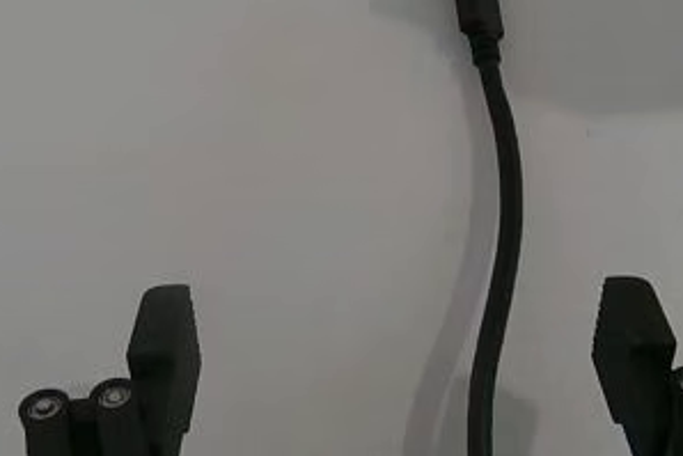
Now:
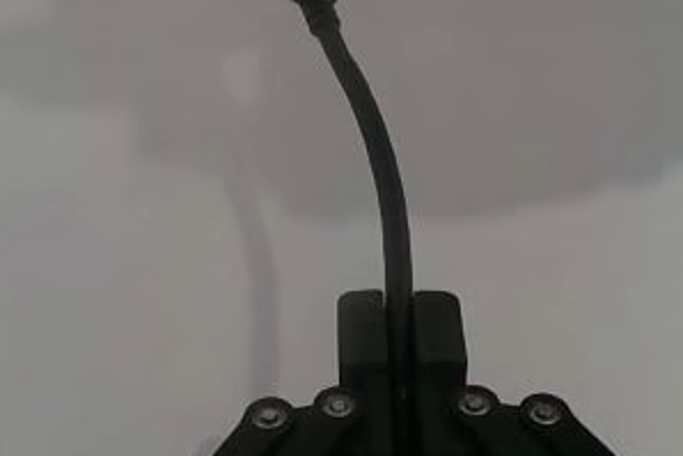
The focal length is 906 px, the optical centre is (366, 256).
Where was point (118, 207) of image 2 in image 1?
[231, 100]
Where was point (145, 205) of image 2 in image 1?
[259, 100]
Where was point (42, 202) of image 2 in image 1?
[154, 90]
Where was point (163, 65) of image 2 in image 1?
out of view
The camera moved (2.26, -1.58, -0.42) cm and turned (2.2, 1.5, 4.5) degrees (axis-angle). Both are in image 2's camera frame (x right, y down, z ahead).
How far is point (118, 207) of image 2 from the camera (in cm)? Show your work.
Same point in image 1: (231, 100)
Lens distortion: small
Without the rotation = (231, 100) rotated by (-2.2, -1.5, -4.5) degrees = (197, 147)
Parallax in x = 197 − 118 = 79 px
Pixels from centre = 197 − 366 = -169 px
Depth = (focal length × move right − pixels from centre × move ahead) / parallax = (906 × 2.26 − (-169) × (-0.42)) / 79 = (2047.56 − 70.98) / 79 = 1976.58 / 79 = 25.0 cm
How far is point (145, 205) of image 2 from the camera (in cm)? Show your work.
Same point in image 1: (259, 100)
Lens distortion: small
Without the rotation = (259, 100) rotated by (-2.2, -1.5, -4.5) degrees = (225, 145)
Parallax in x = 225 − 145 = 80 px
Pixels from centre = 225 − 366 = -141 px
Depth = (focal length × move right − pixels from centre × move ahead) / parallax = (906 × 2.26 − (-141) × (-0.42)) / 80 = (2047.56 − 59.22) / 80 = 1988.34 / 80 = 24.9 cm
